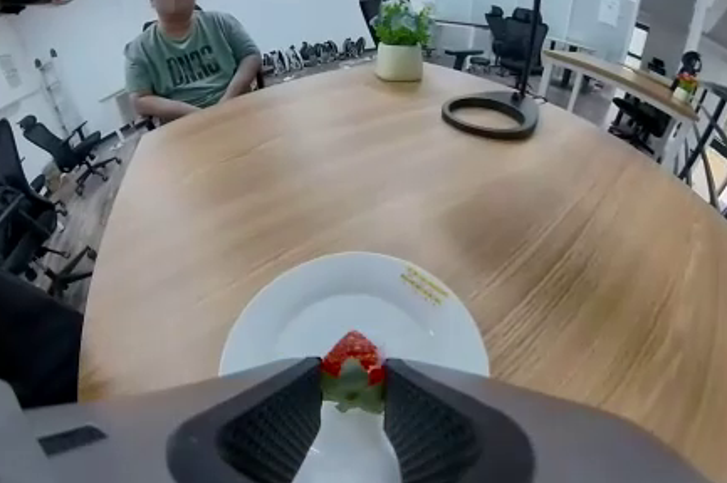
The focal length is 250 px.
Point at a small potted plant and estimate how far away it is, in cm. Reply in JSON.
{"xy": [400, 41], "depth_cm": 45.3}
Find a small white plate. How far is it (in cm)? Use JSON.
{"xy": [321, 299], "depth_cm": 16.3}
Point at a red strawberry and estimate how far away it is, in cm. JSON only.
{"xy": [353, 363], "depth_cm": 9.1}
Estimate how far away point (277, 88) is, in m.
0.56
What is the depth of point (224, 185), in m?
0.28
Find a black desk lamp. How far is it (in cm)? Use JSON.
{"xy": [492, 114], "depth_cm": 36.6}
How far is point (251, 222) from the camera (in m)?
0.23
